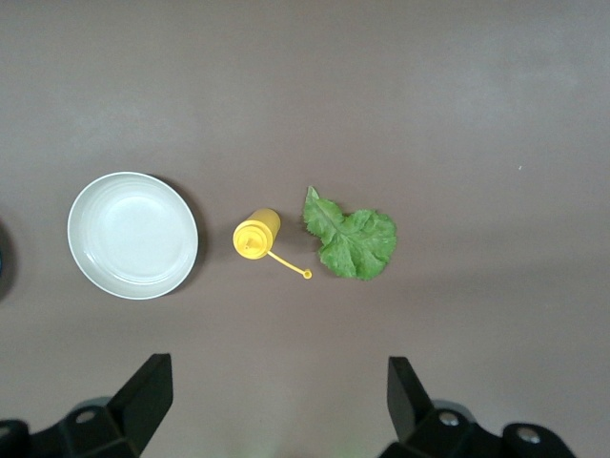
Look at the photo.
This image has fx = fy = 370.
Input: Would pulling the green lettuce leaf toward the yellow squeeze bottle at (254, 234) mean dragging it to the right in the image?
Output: No.
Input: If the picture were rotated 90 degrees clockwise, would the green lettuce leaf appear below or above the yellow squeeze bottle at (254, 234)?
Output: Below.
